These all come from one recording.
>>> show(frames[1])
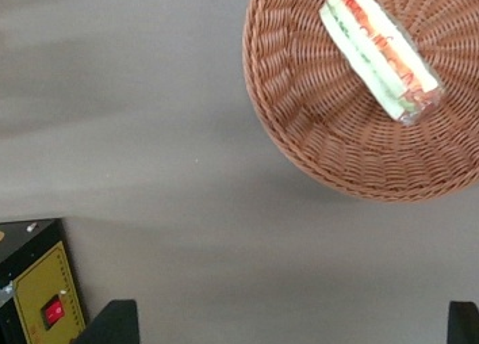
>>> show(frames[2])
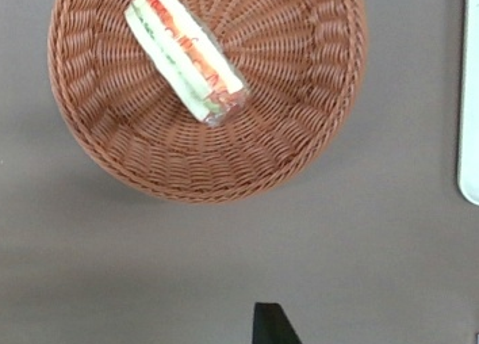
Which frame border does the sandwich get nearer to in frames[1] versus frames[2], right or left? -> right
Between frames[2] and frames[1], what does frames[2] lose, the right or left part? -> left
